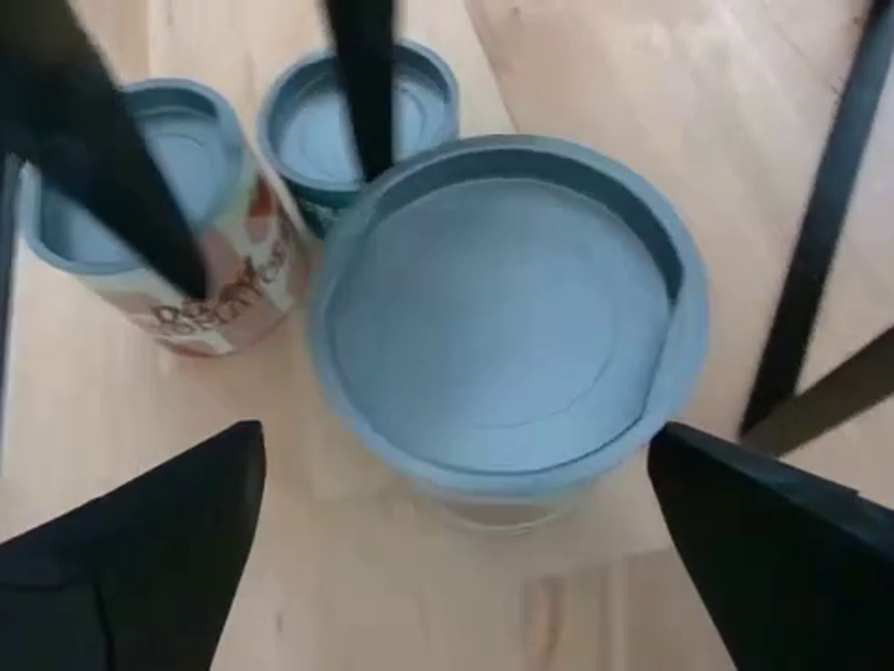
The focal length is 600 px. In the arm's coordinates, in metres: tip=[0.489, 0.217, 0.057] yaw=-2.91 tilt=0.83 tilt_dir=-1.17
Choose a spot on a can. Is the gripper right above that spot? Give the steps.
Can: pixel (246, 233)
Where the gripper would land: (466, 441)
Error right in the image ≈ -0.060 m
Error up in the image ≈ 0.068 m
Image right, in the arm's axes = (cos(yaw), sin(yaw)) = (cos(-2.91), sin(-2.91)) = (-0.973, -0.230)
Image up, in the arm's axes = (-sin(yaw), cos(yaw)) = (0.230, -0.973)
Move = error right * image right + error up * image up = -0.060 * (-0.973, -0.230) + 0.068 * (0.230, -0.973) = (0.074, -0.052) m
New position = tip + move = (0.489, 0.217) + (0.074, -0.052) = (0.563, 0.165) m
Length of the move = sqrt(0.074^2 + (-0.052)^2) = 0.090 m
Lined up (within 0.02 m)? 0.090 >= 0.02, so no
